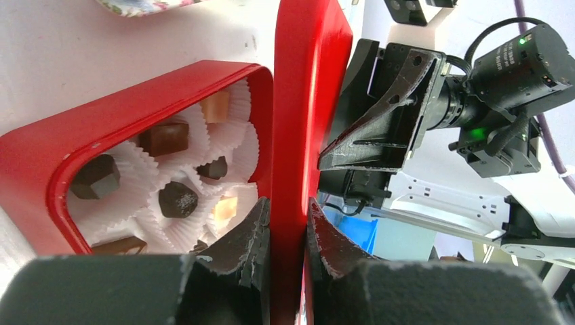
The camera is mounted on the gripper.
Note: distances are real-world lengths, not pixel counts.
- line length the spot at pixel (486, 126) to the spot at pixel (46, 187): 0.364 m
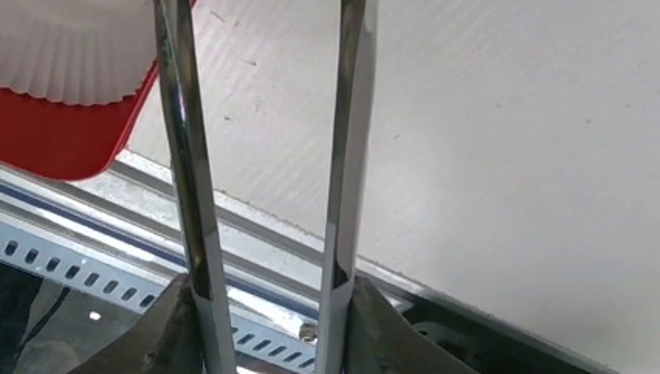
- line length the spot at pixel (33, 225) to the spot at pixel (645, 72): 0.272 m
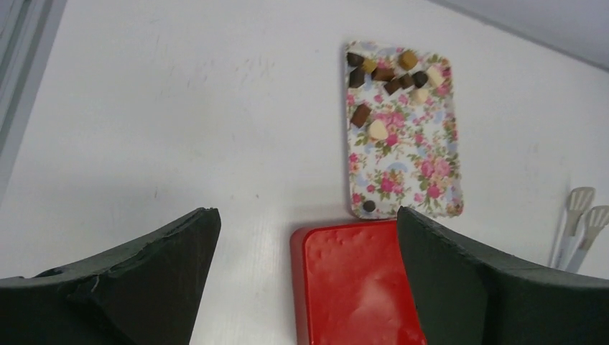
- line length the spot at pixel (125, 156) to the spot at pixel (152, 75): 0.119 m
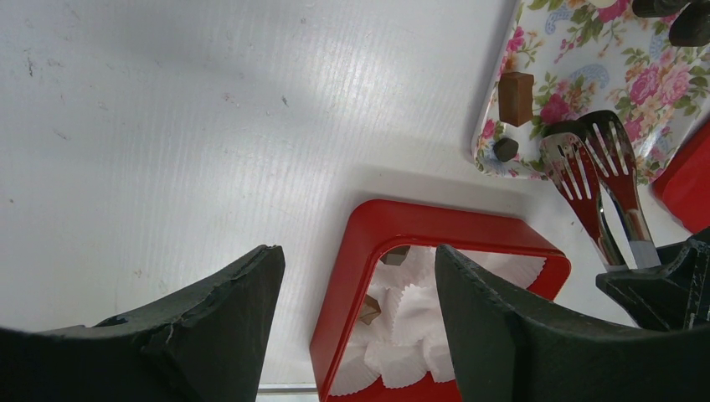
- line length the spot at pixel (566, 250) to the spot at pixel (184, 176): 0.368 m
